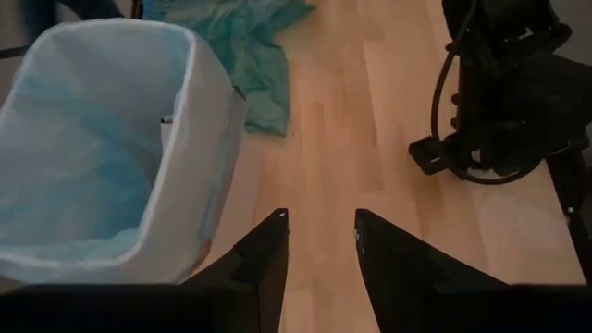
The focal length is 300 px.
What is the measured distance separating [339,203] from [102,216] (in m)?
0.324

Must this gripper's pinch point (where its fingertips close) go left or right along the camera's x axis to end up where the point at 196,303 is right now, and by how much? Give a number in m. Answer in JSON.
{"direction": "left", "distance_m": 0.022}

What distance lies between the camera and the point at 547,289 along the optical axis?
35 millimetres

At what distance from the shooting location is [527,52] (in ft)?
0.856

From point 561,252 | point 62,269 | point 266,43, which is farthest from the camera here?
point 266,43

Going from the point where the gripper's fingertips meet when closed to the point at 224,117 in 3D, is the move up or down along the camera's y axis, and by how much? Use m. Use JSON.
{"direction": "up", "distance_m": 0.074}

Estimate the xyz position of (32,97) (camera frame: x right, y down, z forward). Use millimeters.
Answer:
(-260, -70, 291)

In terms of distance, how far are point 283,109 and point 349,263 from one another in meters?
0.276

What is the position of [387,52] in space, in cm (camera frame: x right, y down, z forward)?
(16.4, -21.5, 54.8)

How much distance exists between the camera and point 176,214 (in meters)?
0.247

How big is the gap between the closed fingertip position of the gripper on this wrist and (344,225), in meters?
0.376

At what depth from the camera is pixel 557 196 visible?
1.440ft

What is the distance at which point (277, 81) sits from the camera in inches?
21.34

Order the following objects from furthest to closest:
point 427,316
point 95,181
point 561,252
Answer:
point 561,252
point 95,181
point 427,316

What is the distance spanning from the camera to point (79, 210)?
319 millimetres

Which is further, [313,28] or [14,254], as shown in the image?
[313,28]

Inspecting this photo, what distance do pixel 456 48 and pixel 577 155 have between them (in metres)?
0.289

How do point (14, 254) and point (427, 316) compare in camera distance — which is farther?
point (14, 254)

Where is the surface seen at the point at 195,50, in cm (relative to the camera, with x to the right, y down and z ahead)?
(-8.9, -10.3, 25.9)

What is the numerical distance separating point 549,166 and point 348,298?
0.365 meters

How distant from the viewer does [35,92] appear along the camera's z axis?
29.2 cm

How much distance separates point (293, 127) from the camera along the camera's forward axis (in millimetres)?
533

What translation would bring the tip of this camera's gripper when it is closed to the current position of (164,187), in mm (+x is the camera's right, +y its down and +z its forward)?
(-112, -5, 117)

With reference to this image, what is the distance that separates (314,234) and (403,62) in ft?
1.128

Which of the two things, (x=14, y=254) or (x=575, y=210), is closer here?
(x=14, y=254)

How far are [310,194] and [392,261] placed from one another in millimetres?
420

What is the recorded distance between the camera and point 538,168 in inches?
17.85
